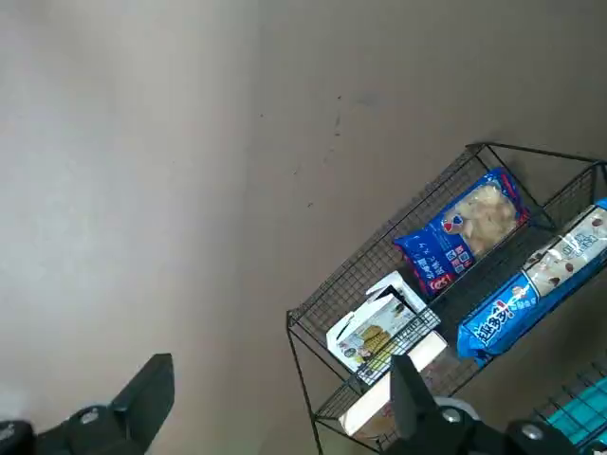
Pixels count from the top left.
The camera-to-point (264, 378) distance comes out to 62.4 cm.
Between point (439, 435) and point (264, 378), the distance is 58.4 cm.
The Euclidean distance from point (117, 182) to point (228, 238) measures 19.4 cm.
